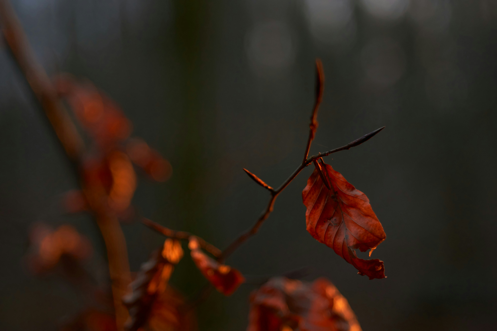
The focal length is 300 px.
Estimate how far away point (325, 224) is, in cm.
16.7
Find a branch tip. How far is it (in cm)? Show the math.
Location: (365, 137)
Edges: (349, 146), (384, 127)
Span in the image = √((384 − 349)² + (146 − 127)²) = 40 px
True span ≈ 1.8 cm
Distance from the camera = focal length × true span ÷ span in the image = 300 × 1.8 ÷ 40 = 13.5 cm
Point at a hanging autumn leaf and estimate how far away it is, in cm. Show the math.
Location: (343, 219)
Edges: (313, 171), (380, 278)
Span in the image = √((380 − 313)² + (278 − 171)²) = 126 px
True span ≈ 6.9 cm
Distance from the camera = focal length × true span ÷ span in the image = 300 × 6.9 ÷ 126 = 16.4 cm
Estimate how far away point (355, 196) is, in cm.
16.2
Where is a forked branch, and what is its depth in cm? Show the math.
Location: (298, 168)
Edges: (222, 261), (324, 73)
Span in the image = √((324 − 222)² + (261 − 73)²) = 214 px
True span ≈ 11.1 cm
Distance from the camera = focal length × true span ÷ span in the image = 300 × 11.1 ÷ 214 = 15.6 cm
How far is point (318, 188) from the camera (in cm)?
16.9
